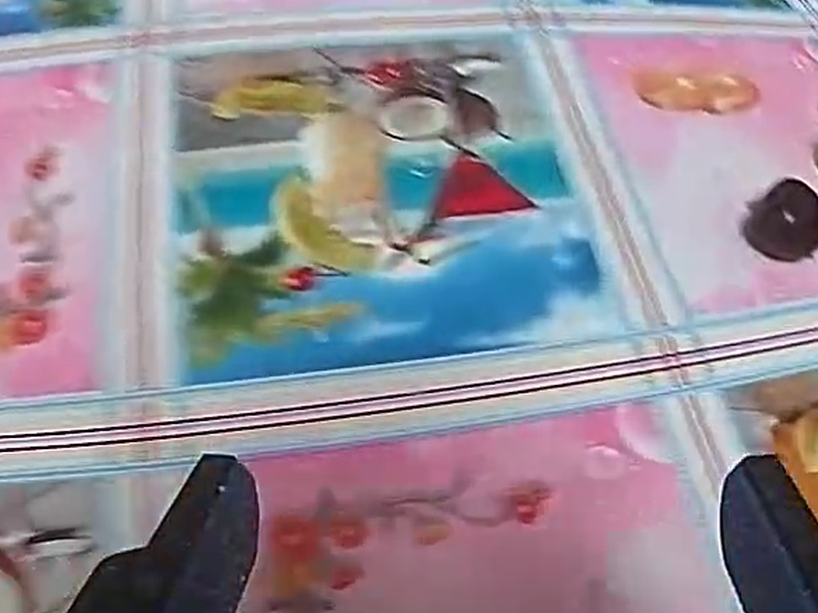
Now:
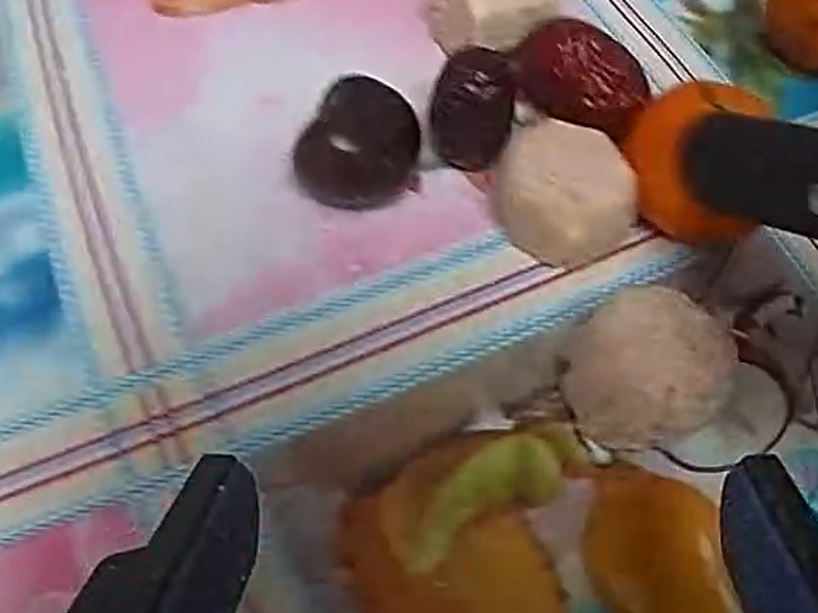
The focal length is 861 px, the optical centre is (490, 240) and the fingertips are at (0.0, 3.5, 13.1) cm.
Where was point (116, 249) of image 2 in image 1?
[637, 250]
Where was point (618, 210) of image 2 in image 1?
out of view
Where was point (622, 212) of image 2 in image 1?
out of view
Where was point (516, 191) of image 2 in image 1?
out of view
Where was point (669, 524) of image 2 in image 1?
out of view
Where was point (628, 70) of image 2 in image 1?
out of view
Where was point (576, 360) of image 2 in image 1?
out of view
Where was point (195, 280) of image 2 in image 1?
[688, 280]
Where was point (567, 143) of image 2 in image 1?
out of view
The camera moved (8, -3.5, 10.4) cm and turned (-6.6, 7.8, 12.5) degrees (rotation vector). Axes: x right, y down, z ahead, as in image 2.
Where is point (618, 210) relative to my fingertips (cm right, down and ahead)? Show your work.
Match in image 1: out of view, so can't triangulate
Depth ≈ 16.8 cm
Right of the camera = (x − centre x) × depth / focal length = (618 − 490) × 16.8 / 861 = 2.5 cm
Down from the camera = (y − centre y) × depth / focal length = (210 − 240) × 16.8 / 861 = -0.6 cm
From the fingertips = (right, down, depth) − fingertips = (2.5, -0.6, 16.8) − (0.0, 3.5, 13.1) = (2.5, -4.1, 3.7) cm
Between the fingers? no
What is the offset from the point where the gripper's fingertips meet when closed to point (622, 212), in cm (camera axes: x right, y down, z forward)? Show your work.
Match in image 1: out of view, so can't triangulate
Depth ≈ 16.8 cm
Right of the camera = (x − centre x) × depth / focal length = (622 − 490) × 16.8 / 861 = 2.6 cm
Down from the camera = (y − centre y) × depth / focal length = (212 − 240) × 16.8 / 861 = -0.5 cm
From the fingertips = (right, down, depth) − fingertips = (2.6, -0.5, 16.8) − (0.0, 3.5, 13.1) = (2.6, -4.0, 3.7) cm
Between the fingers? no
